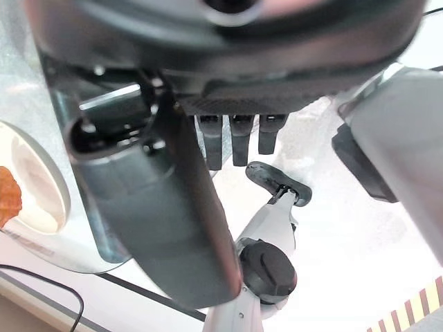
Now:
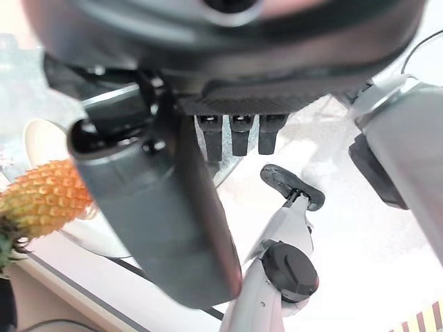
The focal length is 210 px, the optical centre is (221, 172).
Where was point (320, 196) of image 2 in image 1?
[307, 191]
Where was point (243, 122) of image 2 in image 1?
on the gripper
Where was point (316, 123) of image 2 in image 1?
[300, 117]
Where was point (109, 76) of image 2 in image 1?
on the gripper
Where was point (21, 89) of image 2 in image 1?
out of view
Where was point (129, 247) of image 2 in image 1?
on the gripper
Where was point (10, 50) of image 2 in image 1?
out of view
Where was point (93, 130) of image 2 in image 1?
on the gripper
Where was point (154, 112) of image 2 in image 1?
on the gripper
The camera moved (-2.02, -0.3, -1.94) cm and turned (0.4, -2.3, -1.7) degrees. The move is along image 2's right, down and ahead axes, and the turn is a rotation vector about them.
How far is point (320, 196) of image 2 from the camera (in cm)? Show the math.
Match in image 1: (307, 191)
Lens distortion: small
Without the rotation = (307, 191) rotated by (-0.4, 2.3, 1.7) degrees = (316, 196)
Disparity in x = 316 - 320 = -4 px, too small to triangulate
Depth ≈ 64.2 cm
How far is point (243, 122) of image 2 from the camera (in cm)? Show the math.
Match in image 1: it moves with the camera, so can't triangulate
Depth ≈ 13.4 cm
